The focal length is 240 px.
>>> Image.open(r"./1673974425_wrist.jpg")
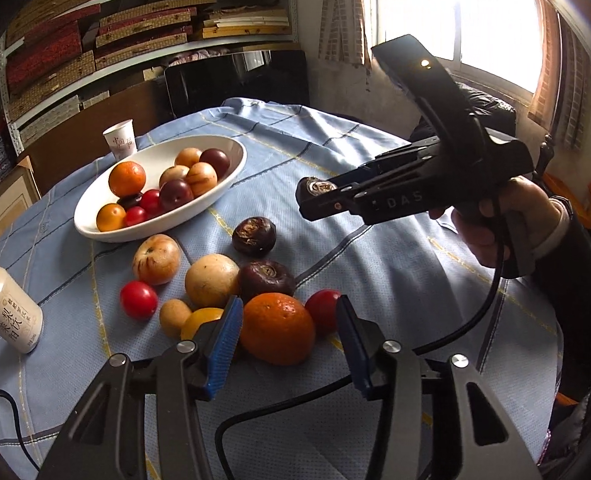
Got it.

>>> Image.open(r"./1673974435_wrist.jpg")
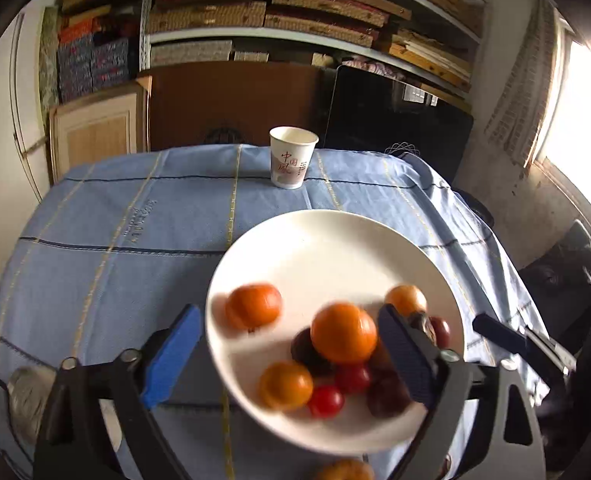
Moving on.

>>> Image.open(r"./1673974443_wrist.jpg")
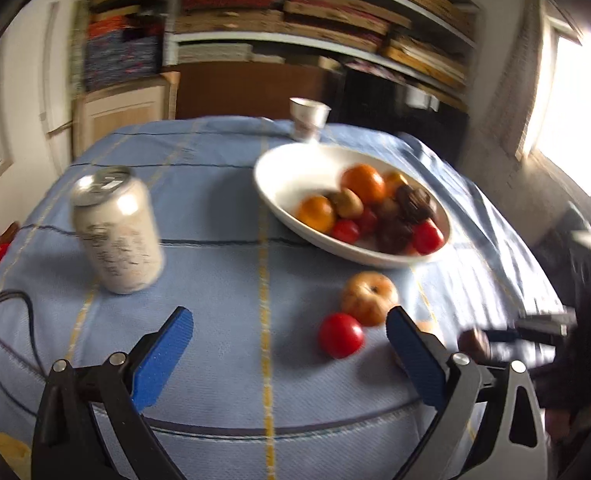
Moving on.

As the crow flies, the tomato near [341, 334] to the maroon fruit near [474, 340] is four inches.
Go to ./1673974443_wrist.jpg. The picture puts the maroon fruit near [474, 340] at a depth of five inches.
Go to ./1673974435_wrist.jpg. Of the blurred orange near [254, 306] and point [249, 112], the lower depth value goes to the blurred orange near [254, 306].
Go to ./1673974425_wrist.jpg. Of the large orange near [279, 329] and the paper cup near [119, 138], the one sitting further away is the paper cup.
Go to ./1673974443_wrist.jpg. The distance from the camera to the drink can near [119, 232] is five inches.
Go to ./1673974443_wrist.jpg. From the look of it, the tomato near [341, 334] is six inches from the camera.
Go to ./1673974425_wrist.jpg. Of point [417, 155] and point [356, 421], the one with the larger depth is point [417, 155].
